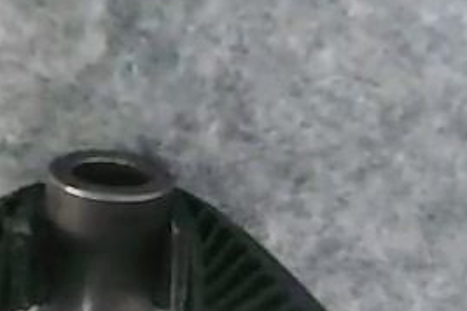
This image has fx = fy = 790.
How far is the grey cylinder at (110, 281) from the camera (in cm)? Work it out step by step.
Actual size: about 1.5 cm
Endpoints: (49, 276), (153, 286)
Apparent size = sqrt((153 - 49)^2 + (286 - 276)^2) = 104 px
Depth = focal length * actual size / apparent size = 790 * 1.5 / 104 = 11.4 cm
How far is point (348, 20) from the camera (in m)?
0.115
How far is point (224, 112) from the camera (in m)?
0.119
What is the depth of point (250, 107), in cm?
11.9
